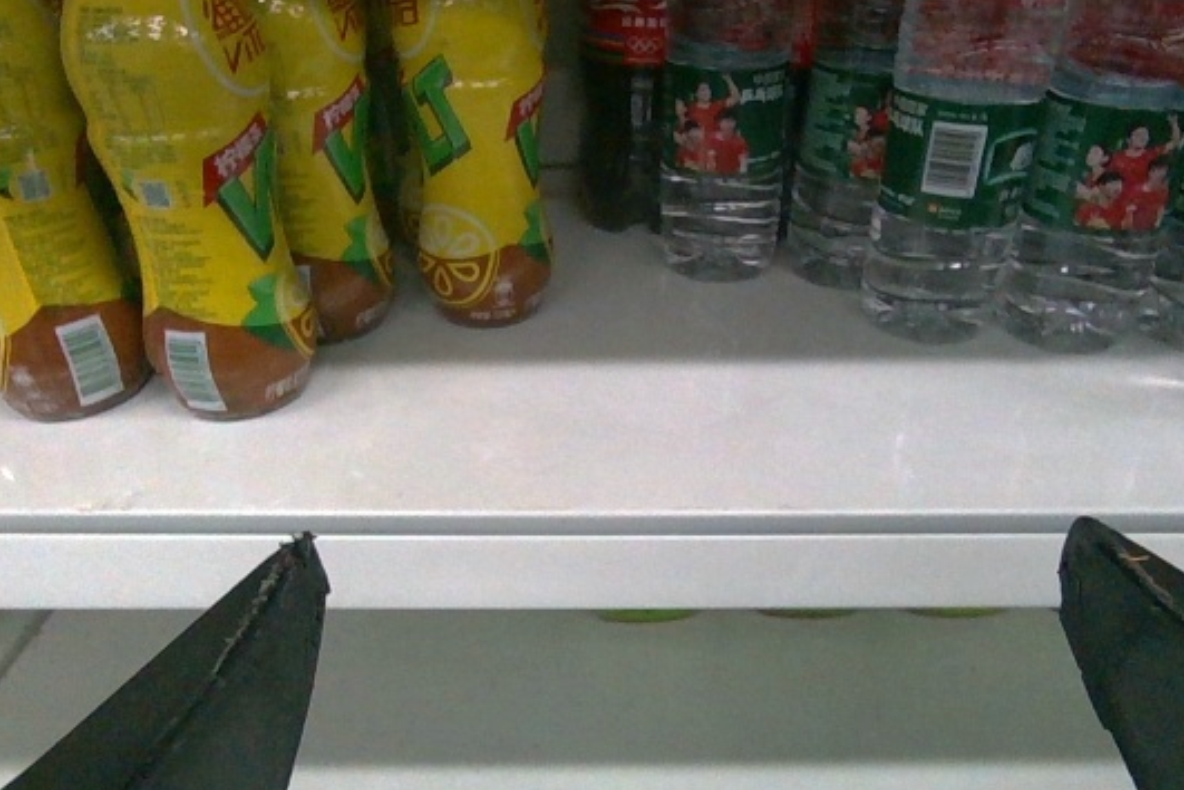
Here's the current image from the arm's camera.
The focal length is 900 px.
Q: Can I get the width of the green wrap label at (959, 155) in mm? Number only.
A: 59
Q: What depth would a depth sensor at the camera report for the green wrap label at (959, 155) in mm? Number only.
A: 383
